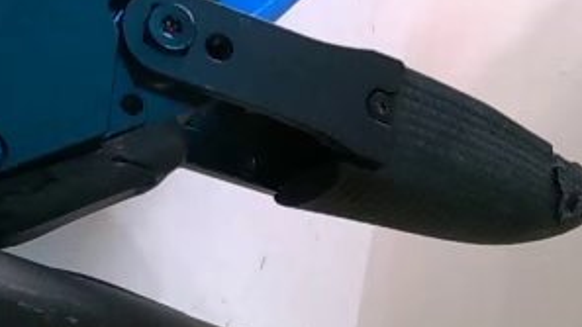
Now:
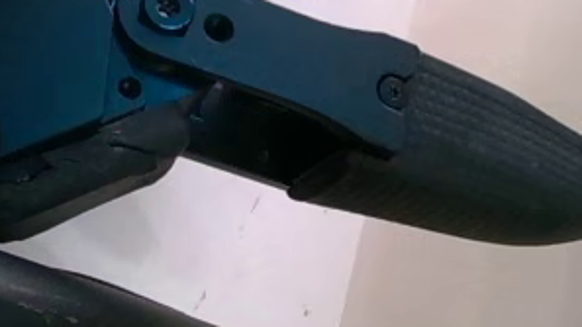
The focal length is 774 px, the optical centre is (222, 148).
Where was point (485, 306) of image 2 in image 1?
out of view
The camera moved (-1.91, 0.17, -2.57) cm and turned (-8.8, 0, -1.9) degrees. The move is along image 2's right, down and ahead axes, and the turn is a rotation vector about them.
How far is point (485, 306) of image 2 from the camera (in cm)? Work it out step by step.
In image 1: out of view, so can't triangulate
Estimated depth: about 60.3 cm
